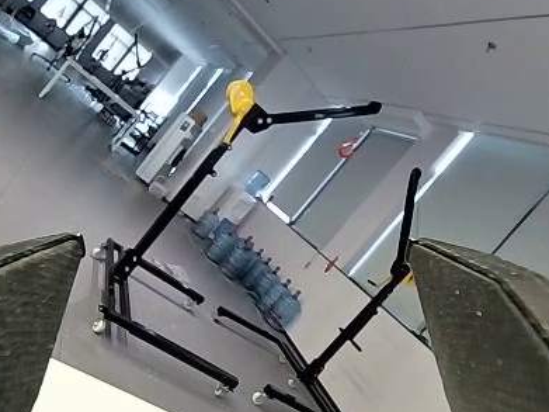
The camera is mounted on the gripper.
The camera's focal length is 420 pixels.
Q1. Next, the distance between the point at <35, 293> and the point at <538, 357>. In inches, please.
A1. approx 3.2 inches

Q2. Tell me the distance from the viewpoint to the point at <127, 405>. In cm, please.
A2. About 44.5 centimeters.

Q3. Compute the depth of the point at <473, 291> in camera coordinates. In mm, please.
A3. Roughly 75 millimeters from the viewpoint.

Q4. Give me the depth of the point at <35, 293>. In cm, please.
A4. Estimated at 7.7 centimeters.

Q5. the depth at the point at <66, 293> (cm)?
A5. 9.2 centimeters or so.

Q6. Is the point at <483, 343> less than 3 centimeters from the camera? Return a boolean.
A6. false

